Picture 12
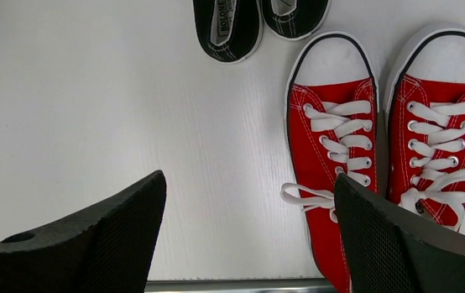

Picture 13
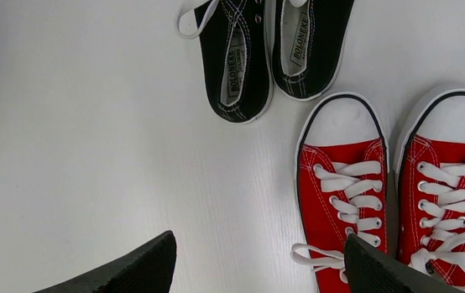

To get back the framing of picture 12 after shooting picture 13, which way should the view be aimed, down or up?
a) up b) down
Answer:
b
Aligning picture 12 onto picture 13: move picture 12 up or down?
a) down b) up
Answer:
a
